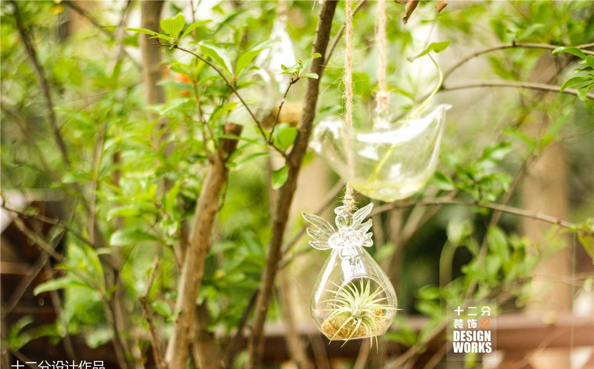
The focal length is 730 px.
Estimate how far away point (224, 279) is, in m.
0.986
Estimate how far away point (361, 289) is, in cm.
71.3
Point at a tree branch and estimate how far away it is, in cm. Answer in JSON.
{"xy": [199, 251], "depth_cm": 88.1}
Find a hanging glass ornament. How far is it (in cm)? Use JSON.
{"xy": [350, 279], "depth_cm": 70.9}
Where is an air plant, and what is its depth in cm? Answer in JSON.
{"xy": [357, 312], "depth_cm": 70.7}
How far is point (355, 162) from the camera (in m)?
0.689
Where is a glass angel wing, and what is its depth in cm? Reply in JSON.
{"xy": [344, 230], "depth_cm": 72.8}
